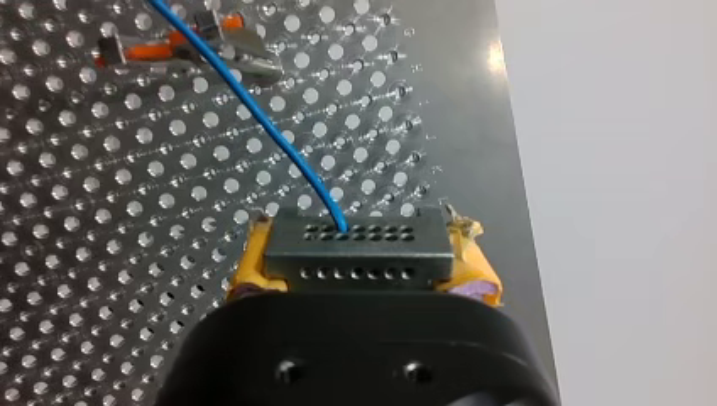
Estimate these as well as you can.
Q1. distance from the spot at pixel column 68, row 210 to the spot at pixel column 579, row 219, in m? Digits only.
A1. 0.338

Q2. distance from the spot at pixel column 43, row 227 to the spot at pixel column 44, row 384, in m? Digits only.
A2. 0.108

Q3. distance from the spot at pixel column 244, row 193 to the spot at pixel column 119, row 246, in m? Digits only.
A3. 0.084

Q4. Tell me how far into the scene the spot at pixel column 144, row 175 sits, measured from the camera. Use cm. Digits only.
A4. 31.1

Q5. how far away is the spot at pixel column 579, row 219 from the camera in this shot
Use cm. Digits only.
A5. 36.5

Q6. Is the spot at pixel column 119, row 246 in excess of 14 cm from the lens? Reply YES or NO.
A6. YES

